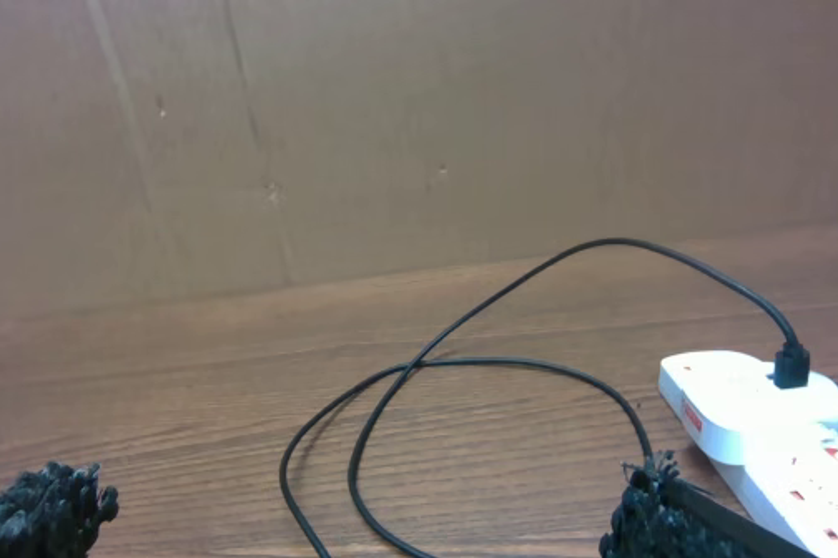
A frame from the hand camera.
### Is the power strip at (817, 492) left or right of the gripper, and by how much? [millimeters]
My estimate is 217 millimeters right.

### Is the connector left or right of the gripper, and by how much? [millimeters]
My estimate is 215 millimeters right.

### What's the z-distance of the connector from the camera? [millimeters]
Estimated at 267 millimeters.

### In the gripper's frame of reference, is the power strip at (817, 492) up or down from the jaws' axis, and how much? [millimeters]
Go 121 millimeters down.

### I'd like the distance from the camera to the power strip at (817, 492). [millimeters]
It's 256 millimeters away.

